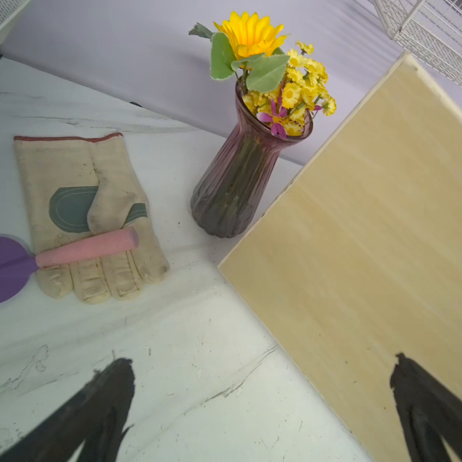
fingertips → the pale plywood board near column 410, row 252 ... 15 cm
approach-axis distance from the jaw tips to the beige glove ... 27 cm
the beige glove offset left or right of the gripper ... Left 25 cm
